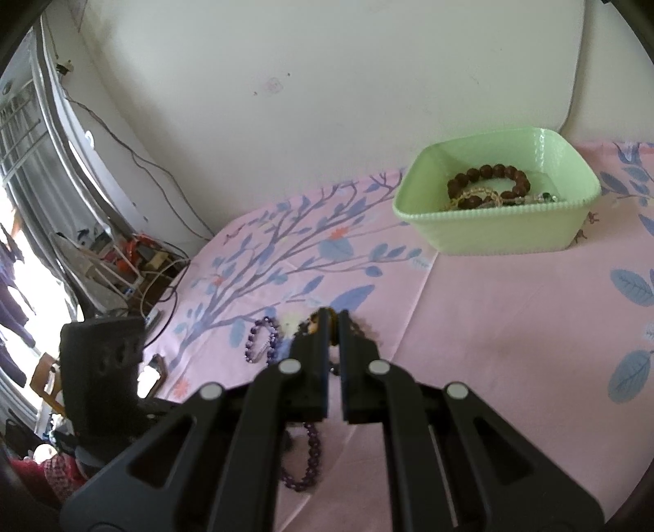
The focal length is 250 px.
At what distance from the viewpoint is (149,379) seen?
10.99 inches

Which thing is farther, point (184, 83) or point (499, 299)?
point (184, 83)

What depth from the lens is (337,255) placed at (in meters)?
0.29

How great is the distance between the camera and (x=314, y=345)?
0.09 meters

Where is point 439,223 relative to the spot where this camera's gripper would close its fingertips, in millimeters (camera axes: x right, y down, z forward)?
(76, -62, 37)

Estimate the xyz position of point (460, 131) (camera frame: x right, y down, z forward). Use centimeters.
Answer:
(16.3, -16.0, 25.8)

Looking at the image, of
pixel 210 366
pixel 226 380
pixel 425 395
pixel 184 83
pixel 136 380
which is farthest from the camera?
pixel 184 83

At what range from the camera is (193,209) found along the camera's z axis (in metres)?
0.73

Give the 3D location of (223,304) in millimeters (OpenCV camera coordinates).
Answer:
(-156, 66, 340)

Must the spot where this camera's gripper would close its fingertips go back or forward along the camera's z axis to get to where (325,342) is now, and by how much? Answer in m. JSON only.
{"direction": "back", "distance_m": 0.036}

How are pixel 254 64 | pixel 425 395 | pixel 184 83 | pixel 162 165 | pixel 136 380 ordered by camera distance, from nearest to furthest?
pixel 425 395, pixel 136 380, pixel 254 64, pixel 184 83, pixel 162 165

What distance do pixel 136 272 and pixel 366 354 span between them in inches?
36.29

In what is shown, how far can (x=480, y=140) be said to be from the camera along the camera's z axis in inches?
9.31

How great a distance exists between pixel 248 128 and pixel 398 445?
1.611ft

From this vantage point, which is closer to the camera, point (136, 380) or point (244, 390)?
point (244, 390)

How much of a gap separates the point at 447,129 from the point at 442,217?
189 mm

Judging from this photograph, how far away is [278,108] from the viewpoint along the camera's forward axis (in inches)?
13.76

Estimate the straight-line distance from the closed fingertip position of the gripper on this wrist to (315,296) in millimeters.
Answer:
121

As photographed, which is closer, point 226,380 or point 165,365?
point 226,380

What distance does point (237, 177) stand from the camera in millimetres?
532

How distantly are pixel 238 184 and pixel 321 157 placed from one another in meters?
0.25

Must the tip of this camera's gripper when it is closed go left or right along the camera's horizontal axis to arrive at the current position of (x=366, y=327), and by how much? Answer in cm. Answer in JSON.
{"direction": "right", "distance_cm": 2.6}

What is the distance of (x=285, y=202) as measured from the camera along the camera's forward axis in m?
0.53

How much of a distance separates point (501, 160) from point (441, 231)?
0.528 ft

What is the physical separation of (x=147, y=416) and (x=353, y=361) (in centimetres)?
18.2

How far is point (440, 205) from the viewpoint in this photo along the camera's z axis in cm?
24.3

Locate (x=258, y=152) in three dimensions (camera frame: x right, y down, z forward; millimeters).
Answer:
(-140, -206, 444)
